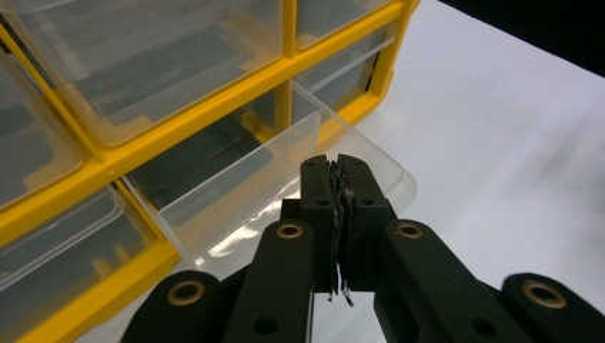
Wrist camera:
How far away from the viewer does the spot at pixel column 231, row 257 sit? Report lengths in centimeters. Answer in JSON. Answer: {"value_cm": 24.0}
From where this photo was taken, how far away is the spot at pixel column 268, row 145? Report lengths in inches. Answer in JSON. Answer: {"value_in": 7.2}
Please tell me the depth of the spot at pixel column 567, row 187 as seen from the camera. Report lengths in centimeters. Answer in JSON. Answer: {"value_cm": 30.0}
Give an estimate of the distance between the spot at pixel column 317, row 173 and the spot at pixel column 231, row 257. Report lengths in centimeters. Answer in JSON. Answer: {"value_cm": 16.2}
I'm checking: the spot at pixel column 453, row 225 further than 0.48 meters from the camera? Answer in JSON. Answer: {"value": false}
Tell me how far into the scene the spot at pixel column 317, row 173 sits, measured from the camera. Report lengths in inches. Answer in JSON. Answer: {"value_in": 4.1}
